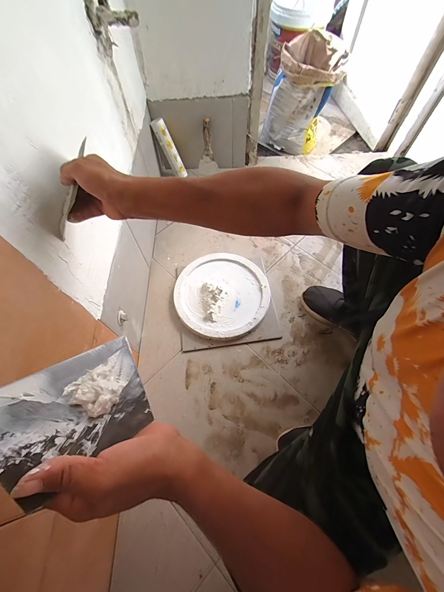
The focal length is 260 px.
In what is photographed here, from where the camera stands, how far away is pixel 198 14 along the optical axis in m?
0.764

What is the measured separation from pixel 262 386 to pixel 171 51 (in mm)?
1081

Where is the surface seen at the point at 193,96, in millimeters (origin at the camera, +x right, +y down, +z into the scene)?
(-104, -720, 932)

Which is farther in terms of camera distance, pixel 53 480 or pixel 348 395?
pixel 348 395

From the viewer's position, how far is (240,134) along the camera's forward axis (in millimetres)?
1063

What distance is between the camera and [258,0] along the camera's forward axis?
745 millimetres

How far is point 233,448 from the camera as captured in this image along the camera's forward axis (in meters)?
0.654

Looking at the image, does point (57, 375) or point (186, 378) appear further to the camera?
point (186, 378)

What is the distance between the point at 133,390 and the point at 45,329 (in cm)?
19.3

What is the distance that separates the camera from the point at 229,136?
105.9 centimetres

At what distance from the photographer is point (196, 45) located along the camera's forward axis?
82.4cm

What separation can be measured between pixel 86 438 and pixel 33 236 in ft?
0.900

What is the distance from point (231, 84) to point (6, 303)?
100.5cm

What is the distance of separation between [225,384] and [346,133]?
1.476 metres

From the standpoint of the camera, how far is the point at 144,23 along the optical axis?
770 mm

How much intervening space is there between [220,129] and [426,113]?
34.12 inches

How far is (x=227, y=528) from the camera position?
0.232 m

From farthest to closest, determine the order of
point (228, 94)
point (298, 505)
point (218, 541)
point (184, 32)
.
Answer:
point (228, 94) > point (184, 32) > point (298, 505) > point (218, 541)

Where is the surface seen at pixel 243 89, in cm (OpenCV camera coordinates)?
(7.5, -73.4, 92.2)

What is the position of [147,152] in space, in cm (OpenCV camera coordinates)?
(-30.3, -58.3, 105.5)

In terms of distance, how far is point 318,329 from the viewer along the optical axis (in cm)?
80.2

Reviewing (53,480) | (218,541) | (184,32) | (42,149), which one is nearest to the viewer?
(53,480)

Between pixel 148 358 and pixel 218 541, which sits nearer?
pixel 218 541
